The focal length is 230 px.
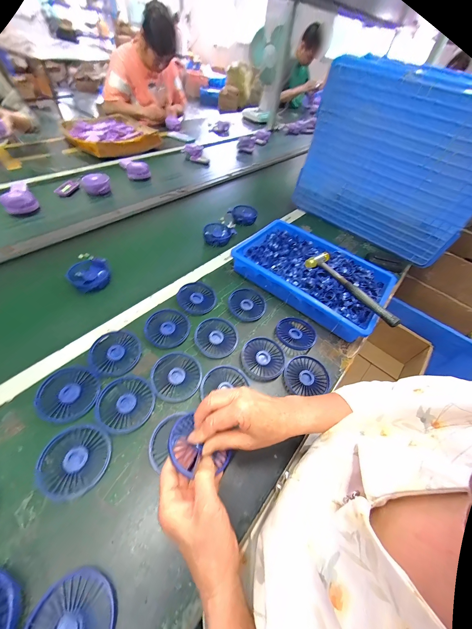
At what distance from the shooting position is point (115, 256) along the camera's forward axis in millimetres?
842

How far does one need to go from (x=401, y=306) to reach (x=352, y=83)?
0.701 m

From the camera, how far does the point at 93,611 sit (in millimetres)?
254

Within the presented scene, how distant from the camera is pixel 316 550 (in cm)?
19.8

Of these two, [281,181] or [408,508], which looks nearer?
[408,508]

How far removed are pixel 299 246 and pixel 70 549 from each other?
73.3 centimetres

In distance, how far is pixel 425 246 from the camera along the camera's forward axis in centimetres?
70.4

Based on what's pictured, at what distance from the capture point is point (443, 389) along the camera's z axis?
247mm

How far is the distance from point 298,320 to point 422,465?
359 mm

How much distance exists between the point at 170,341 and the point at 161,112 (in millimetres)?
1407

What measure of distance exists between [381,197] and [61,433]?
3.105 ft

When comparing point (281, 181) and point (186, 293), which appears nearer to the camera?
point (186, 293)

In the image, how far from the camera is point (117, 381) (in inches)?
15.80

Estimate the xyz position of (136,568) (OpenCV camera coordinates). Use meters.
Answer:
(-0.119, 0.305, 0.279)

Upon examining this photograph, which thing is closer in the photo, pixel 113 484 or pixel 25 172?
pixel 113 484

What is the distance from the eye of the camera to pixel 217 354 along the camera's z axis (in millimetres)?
464

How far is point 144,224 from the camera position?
84.9cm

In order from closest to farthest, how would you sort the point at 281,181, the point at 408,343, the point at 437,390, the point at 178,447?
the point at 437,390 → the point at 178,447 → the point at 408,343 → the point at 281,181

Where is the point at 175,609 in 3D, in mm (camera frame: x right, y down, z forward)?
(-69, 337, 265)

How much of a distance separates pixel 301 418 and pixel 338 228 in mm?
758

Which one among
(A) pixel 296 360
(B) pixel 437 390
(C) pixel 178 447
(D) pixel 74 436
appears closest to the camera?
(B) pixel 437 390

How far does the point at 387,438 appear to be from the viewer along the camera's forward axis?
0.258 m

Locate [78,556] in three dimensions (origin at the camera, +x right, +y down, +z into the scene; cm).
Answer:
(-18.8, 29.0, 27.9)
